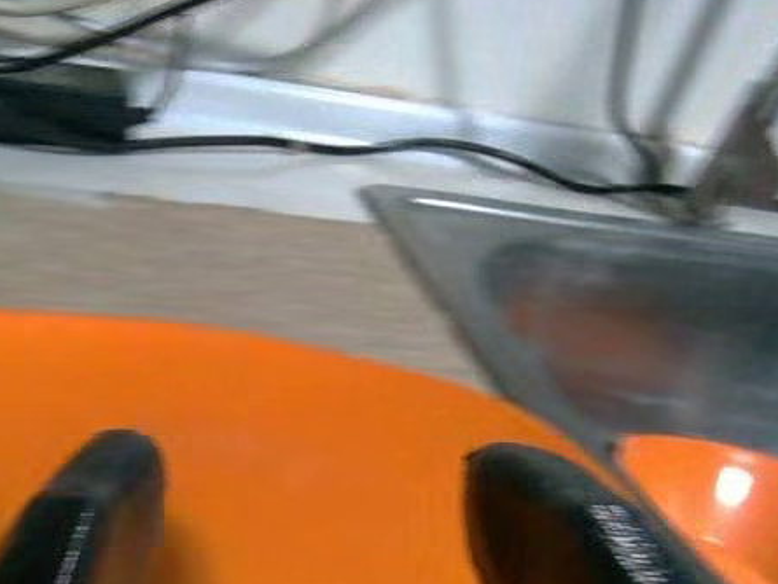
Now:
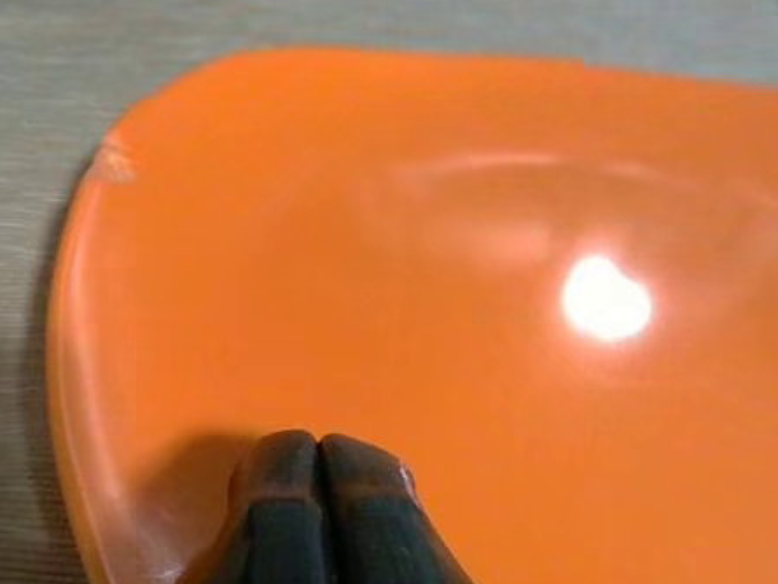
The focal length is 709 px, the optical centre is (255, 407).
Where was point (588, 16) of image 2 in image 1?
[244, 269]
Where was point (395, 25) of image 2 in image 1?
[67, 271]
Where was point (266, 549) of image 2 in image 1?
on the gripper
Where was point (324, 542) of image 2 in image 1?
on the gripper
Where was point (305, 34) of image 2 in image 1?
out of view
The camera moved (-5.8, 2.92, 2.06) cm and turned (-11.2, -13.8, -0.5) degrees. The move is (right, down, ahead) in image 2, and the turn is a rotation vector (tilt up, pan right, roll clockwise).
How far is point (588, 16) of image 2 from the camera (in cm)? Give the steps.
Match in image 1: (244, 269)
Lens distortion: small
With the camera's turn undone = (244, 269) rotated by (11.2, 13.8, 0.5) degrees = (425, 111)
Parallax in x = 425 - 588 = -163 px
Pixels from centre = 425 - 255 = 170 px
Depth = (focal length * move right - pixels from centre * move ahead) / parallax = (709 * (-5.8) - 170 * 2.06) / (-163) = (-4112.2 - 350.2) / (-163) = -4462.4 / (-163) = 27.4 cm
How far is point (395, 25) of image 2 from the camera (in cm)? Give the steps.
Match in image 1: (67, 271)
Lens distortion: small
With the camera's turn undone = (67, 271) rotated by (11.2, 13.8, 0.5) degrees = (239, 126)
Parallax in x = 239 - 395 = -156 px
Pixels from centre = 239 - 255 = -16 px
Depth = (focal length * move right - pixels from centre * move ahead) / parallax = (709 * (-5.8) - (-16) * 2.06) / (-156) = (-4112.2 - (-32.96)) / (-156) = -4079.24 / (-156) = 26.1 cm
